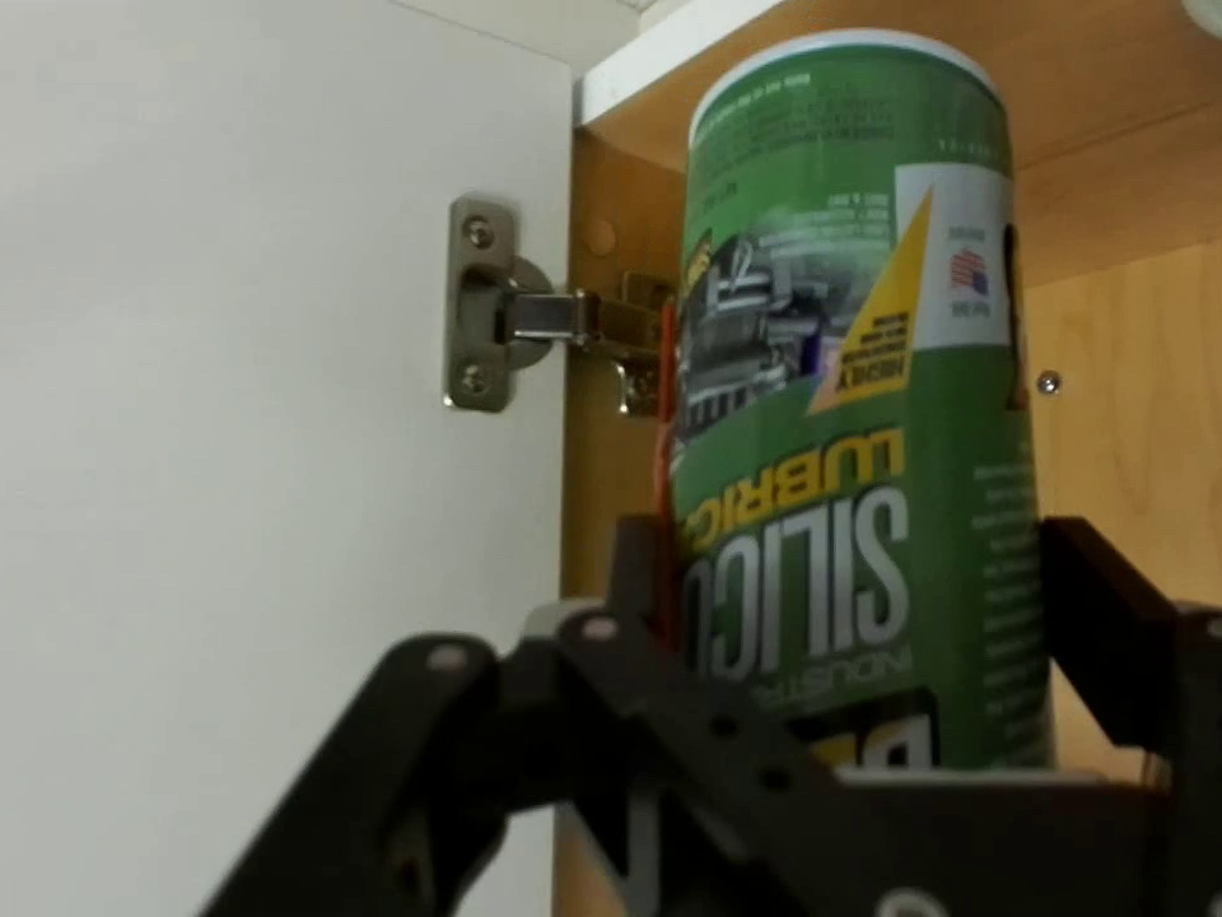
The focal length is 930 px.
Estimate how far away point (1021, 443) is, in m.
0.150
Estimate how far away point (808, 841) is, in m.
0.077
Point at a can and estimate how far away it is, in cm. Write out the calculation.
Position in the image: (850, 428)
Opposite edges: (676, 417), (1026, 391)
Size in pixels = √((1026 - 676)² + (417 - 391)²) = 351 px
Actual size ≈ 5.8 cm
Depth = focal length · actual size / size in pixels = 930 · 5.8 / 351 = 15.4 cm
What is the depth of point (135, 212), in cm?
23.2
